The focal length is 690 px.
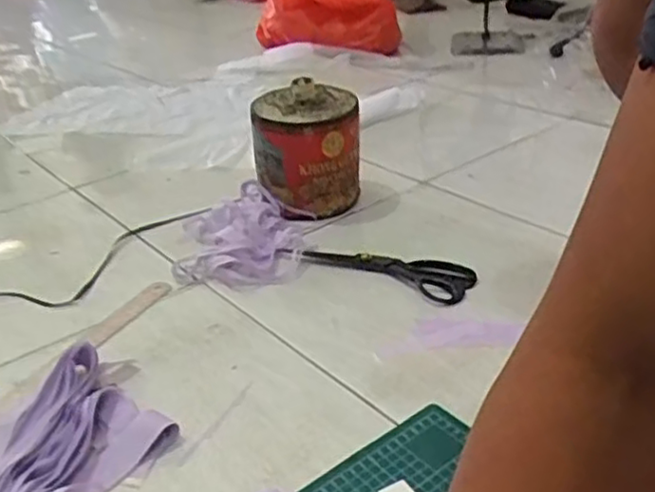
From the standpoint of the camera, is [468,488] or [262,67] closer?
[468,488]

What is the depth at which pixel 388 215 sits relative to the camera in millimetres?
971

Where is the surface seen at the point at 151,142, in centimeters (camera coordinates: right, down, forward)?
(-32.1, -18.8, 125.4)

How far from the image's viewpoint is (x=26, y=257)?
881mm

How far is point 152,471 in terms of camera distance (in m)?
0.573

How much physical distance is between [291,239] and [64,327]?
303 mm

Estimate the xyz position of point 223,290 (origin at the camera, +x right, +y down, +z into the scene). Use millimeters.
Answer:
(-124, 53, 817)

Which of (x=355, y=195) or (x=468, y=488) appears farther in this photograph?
(x=355, y=195)

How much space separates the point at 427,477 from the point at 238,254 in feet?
1.288

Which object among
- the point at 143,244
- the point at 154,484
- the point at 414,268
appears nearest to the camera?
the point at 154,484

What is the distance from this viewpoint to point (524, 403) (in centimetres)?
25.5

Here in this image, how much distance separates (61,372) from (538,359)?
0.512 metres

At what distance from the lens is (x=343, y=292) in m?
0.799

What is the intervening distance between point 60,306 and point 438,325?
437 mm

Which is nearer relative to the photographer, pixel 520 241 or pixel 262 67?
pixel 520 241

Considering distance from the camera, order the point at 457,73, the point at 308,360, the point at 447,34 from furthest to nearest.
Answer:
the point at 447,34 → the point at 457,73 → the point at 308,360

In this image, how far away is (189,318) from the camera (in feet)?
2.500

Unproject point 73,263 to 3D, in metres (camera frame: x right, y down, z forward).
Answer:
(-0.325, 0.022, 0.879)

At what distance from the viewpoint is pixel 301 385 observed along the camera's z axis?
675 millimetres

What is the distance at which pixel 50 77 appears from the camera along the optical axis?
2.336 m

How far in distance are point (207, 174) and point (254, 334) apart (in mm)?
465

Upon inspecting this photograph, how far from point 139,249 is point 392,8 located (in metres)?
1.180

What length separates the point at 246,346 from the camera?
731mm
